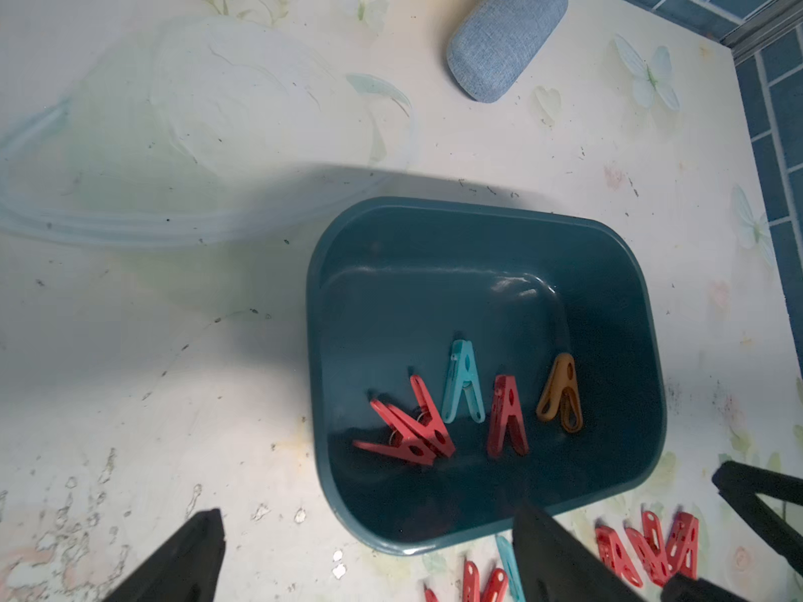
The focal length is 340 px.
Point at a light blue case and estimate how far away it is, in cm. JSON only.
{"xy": [496, 42], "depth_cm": 26.5}
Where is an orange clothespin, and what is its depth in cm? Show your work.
Pixel: (560, 394)
Endpoints: (540, 397), (577, 391)
Span in the image = √((577 − 540)² + (397 − 391)²) = 37 px
Physical span ≈ 3.0 cm
Depth = focal length × physical span / span in the image = 340 × 3.0 / 37 = 27.6 cm
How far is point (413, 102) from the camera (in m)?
0.272
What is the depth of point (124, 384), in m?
0.182
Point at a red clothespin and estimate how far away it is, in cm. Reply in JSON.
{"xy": [506, 408], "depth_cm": 24.9}
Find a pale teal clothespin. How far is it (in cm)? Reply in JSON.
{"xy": [463, 370], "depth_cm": 24.3}
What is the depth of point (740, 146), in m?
0.467
